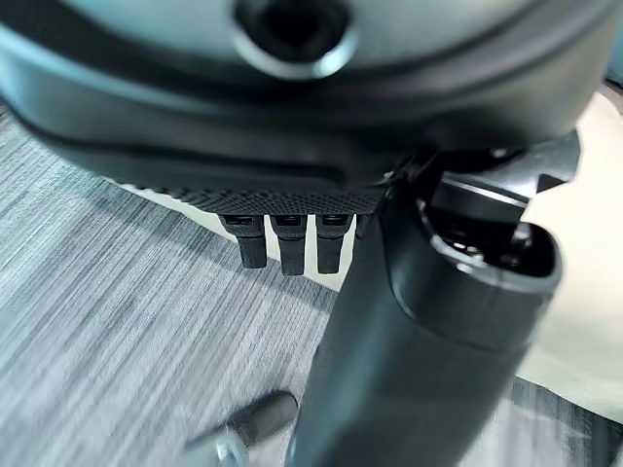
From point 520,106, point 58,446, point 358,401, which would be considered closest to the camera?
point 520,106

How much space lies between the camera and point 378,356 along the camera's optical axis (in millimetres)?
69

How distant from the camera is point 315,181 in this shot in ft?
0.209

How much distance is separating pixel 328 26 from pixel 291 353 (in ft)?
2.009

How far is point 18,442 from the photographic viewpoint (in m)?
0.445

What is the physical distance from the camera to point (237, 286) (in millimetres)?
606

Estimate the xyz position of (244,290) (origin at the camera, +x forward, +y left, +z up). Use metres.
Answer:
(0.608, 0.167, -0.094)

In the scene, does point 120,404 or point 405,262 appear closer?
point 405,262

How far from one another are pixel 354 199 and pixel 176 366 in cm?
58.0

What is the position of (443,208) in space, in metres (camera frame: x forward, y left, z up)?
(0.059, -0.024, 0.007)

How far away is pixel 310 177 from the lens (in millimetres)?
62

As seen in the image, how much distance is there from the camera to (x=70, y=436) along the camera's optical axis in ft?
1.515

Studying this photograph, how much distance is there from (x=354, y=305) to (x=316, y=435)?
50 mm

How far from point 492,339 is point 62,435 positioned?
2.183ft

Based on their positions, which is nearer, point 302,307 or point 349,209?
point 349,209

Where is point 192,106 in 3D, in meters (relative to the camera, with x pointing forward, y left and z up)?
(0.048, 0.022, 0.022)

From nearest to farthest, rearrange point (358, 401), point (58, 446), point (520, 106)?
1. point (520, 106)
2. point (358, 401)
3. point (58, 446)

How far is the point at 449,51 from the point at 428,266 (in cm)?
3.6

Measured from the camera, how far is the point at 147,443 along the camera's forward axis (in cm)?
49.1

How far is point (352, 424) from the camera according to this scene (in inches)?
3.13

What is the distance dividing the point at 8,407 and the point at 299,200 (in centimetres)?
67.3

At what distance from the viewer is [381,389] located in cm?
7.1

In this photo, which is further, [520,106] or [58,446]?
[58,446]
